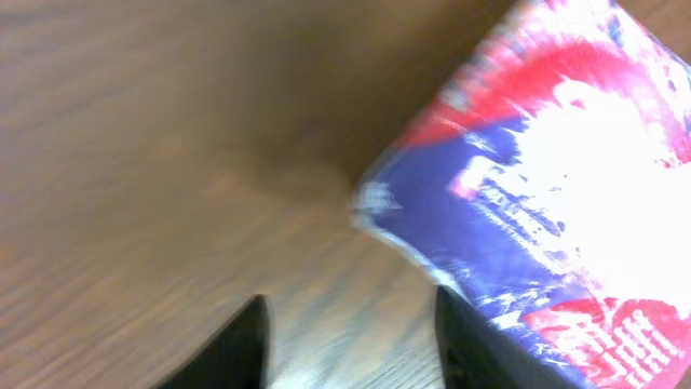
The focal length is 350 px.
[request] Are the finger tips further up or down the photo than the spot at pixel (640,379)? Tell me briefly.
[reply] In the photo, the finger tips appear further up.
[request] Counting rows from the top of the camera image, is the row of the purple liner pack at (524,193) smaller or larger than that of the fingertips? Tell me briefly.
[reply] The row number is smaller for the purple liner pack at (524,193).
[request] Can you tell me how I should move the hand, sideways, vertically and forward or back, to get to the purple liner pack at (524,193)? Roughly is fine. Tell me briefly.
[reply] Travel 0.06 m to the right, 0.02 m up and 0.03 m forward.
